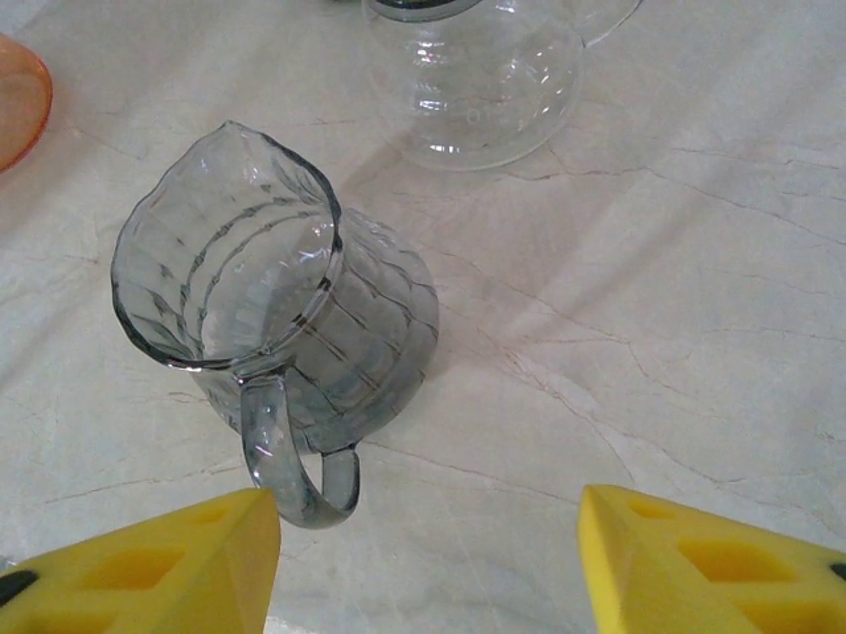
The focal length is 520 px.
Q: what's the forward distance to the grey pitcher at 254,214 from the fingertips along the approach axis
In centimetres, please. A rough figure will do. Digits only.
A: 14
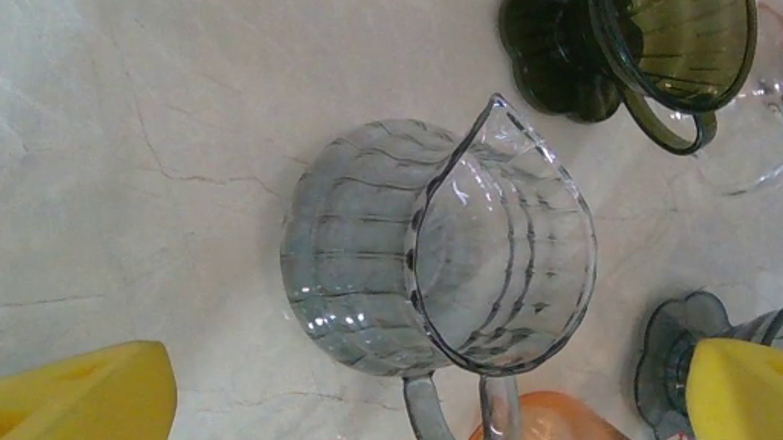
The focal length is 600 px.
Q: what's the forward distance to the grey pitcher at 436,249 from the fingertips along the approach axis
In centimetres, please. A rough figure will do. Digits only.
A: 17
